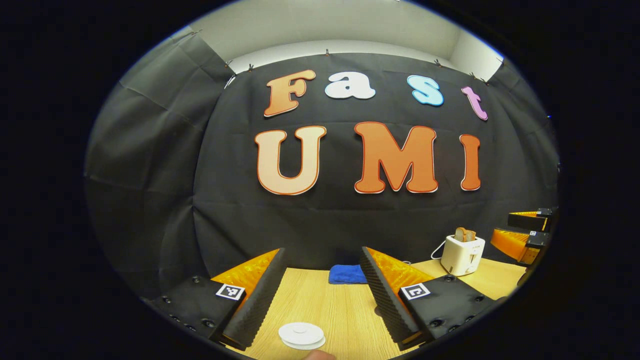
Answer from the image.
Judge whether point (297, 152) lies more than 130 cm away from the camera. no
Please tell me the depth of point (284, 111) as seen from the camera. 66.0 cm
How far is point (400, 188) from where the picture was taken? 54.8 cm
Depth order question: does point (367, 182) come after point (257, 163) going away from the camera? no
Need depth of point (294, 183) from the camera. 63.3 cm
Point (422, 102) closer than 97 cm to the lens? yes
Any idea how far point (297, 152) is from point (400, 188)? 44.1 cm
